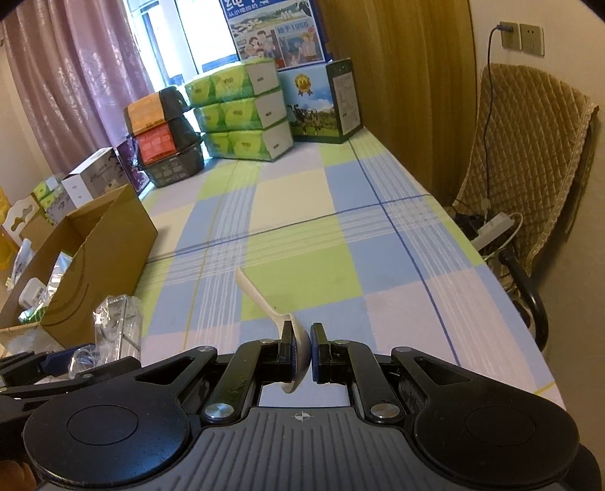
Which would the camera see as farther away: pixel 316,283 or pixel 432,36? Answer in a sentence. Between pixel 316,283 and pixel 432,36, the one lying at greater depth is pixel 432,36.
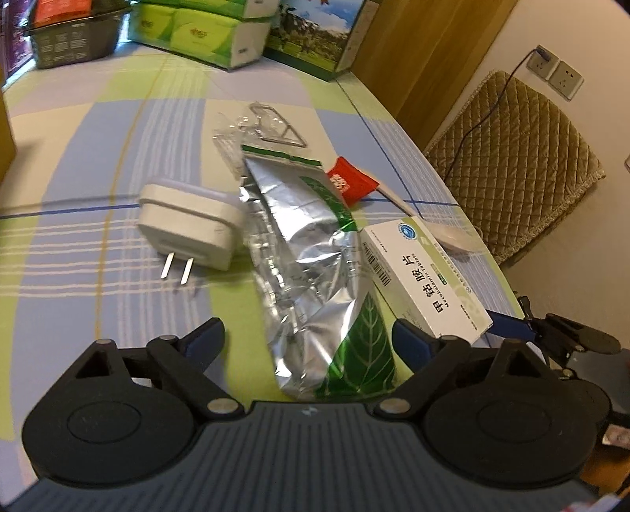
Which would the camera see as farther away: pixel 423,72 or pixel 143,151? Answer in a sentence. Between pixel 423,72 and pixel 143,151, the one lying at greater depth is pixel 423,72.
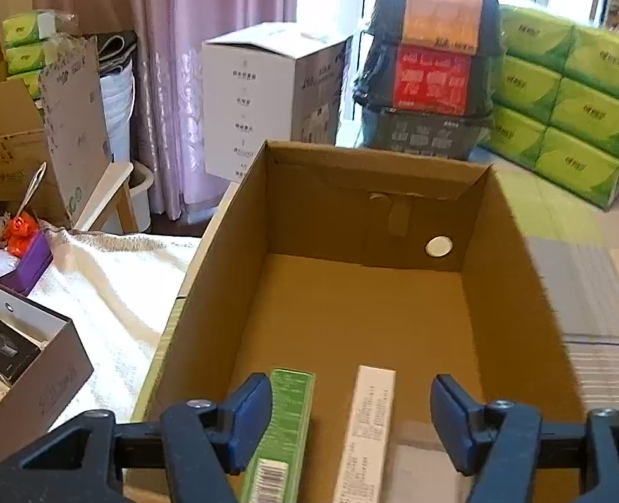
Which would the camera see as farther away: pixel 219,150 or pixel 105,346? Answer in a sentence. Between pixel 219,150 and pixel 105,346, the one lying at greater depth is pixel 105,346.
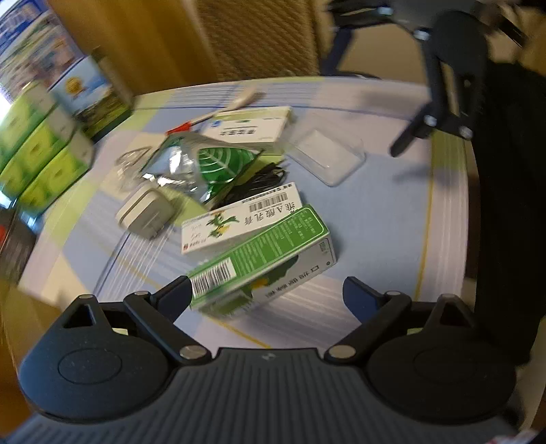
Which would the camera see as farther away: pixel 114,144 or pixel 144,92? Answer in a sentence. Between pixel 114,144 and pixel 144,92, the one lying at greater depth is pixel 144,92.
